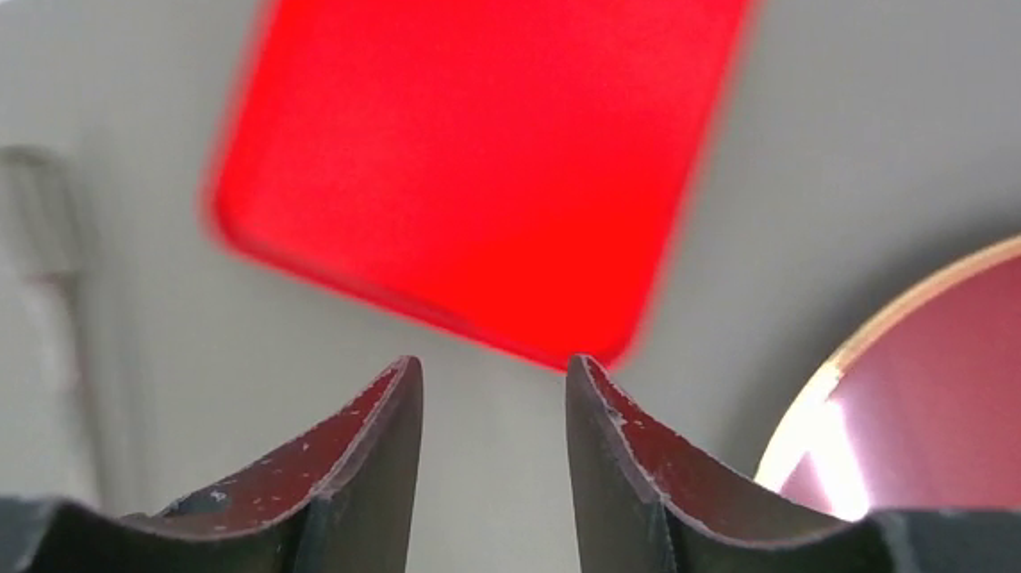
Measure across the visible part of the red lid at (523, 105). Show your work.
True size ≈ 18.2 cm
Edges: (274, 18), (691, 164)
Size in pixels = √((691 − 274)² + (164 − 18)²) = 442 px
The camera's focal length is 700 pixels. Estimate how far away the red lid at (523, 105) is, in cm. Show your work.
Distance from the camera = focal length × true size ÷ size in pixels = 700 × 18.2 ÷ 442 = 28.8 cm
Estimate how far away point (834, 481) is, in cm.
26.0
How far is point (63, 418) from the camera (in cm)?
29.5
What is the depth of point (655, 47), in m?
0.27
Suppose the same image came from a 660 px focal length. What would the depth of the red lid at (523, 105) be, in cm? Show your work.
Distance from the camera = focal length × true size ÷ size in pixels = 660 × 18.2 ÷ 442 = 27.2 cm
